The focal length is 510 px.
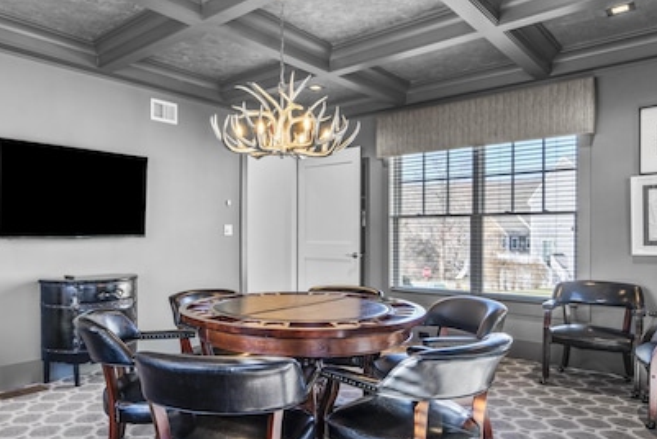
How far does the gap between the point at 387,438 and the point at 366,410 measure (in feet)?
0.90

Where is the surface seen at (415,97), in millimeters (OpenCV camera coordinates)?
(965, -1382, 6020)

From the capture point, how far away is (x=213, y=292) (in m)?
3.84

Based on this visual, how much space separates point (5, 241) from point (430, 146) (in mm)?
4351

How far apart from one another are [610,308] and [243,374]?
4.36 m

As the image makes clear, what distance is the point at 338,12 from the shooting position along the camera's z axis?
13.5 ft

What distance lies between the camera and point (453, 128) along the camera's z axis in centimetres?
573

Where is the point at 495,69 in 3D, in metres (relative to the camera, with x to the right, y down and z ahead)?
(1.66, -1.50, 5.42)

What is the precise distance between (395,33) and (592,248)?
2.71 m

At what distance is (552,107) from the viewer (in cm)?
515

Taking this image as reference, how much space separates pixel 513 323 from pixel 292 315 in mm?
3435

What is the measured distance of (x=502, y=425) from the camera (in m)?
3.50

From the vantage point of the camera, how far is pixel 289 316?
2657mm

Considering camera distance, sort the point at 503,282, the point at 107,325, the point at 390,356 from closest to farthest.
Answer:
the point at 107,325
the point at 390,356
the point at 503,282

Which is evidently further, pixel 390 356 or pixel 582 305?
pixel 582 305

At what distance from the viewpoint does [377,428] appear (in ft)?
7.06

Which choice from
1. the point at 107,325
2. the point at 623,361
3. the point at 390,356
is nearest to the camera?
the point at 107,325

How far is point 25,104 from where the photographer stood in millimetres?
4233

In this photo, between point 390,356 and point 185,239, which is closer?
point 390,356

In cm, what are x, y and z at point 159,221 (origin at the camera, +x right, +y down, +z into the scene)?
(-182, 3, 530)

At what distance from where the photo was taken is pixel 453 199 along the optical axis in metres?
5.89

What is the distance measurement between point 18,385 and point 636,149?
5780mm
